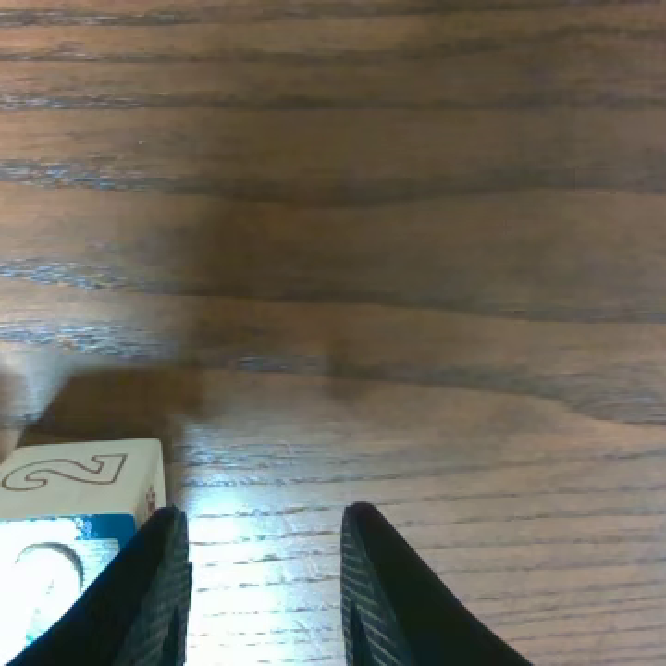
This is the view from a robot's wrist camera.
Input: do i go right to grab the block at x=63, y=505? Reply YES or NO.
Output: NO.
